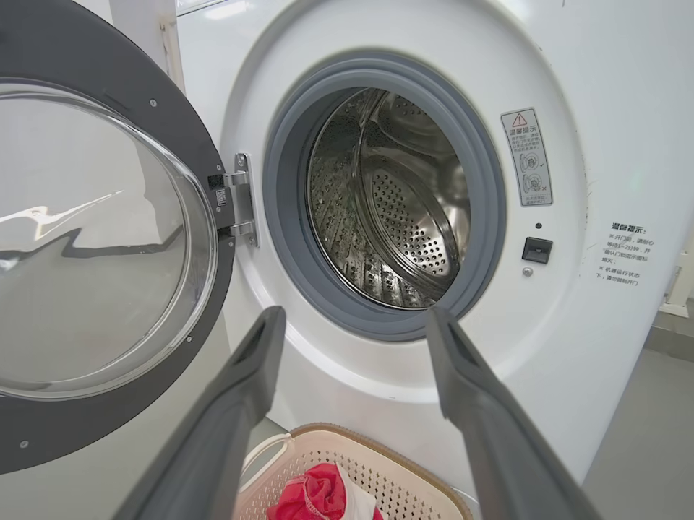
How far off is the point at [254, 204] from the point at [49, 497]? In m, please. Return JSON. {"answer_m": 0.60}
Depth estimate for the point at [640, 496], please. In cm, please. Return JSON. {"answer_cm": 56}
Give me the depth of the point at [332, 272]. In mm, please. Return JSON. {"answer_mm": 567}
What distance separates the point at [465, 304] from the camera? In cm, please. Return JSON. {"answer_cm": 37}
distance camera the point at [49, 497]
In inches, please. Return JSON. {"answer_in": 22}
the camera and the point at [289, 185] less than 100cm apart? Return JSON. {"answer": true}
